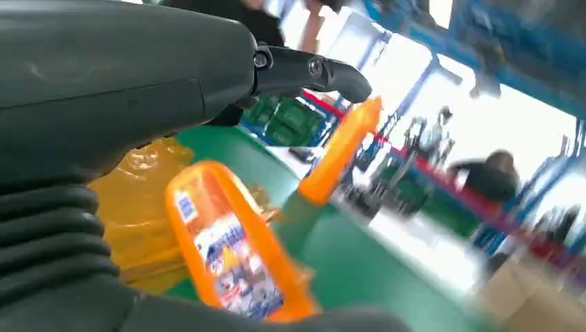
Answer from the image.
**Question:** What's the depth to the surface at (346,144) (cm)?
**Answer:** 65.6 centimeters.

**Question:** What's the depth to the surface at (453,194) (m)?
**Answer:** 2.075 meters.

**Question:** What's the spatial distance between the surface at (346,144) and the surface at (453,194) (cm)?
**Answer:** 174.8 centimeters.

